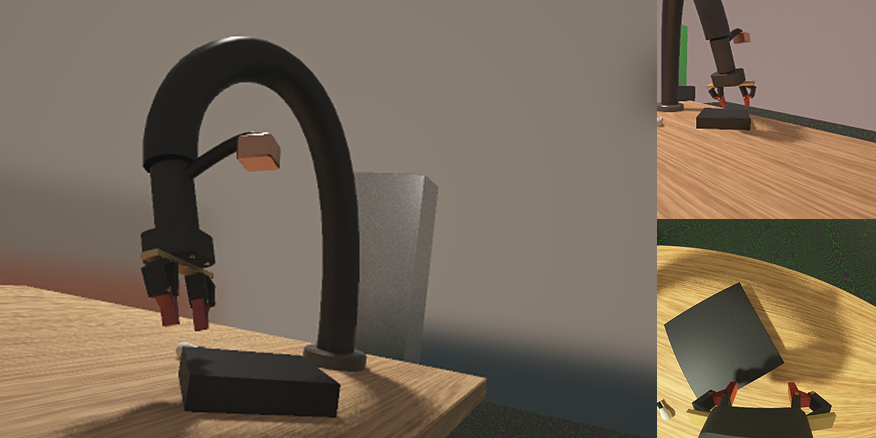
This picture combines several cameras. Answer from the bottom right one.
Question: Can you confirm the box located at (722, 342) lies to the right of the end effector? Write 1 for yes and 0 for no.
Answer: 0

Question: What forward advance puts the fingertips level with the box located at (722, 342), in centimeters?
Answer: About 4.0 centimetres

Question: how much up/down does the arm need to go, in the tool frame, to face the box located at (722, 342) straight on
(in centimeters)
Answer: Up 3.9 centimetres

